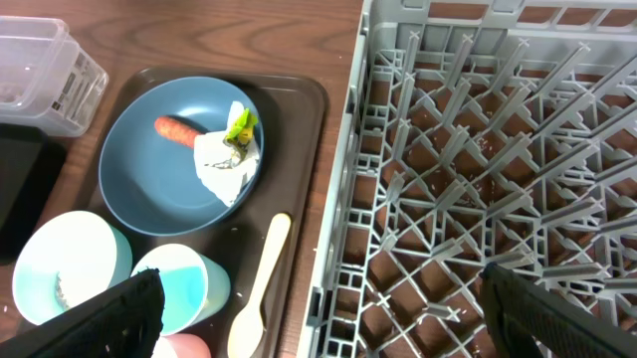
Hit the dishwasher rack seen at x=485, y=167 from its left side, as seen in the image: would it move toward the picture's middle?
no
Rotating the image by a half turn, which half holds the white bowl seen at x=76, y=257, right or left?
right
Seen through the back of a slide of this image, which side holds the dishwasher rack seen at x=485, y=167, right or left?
left
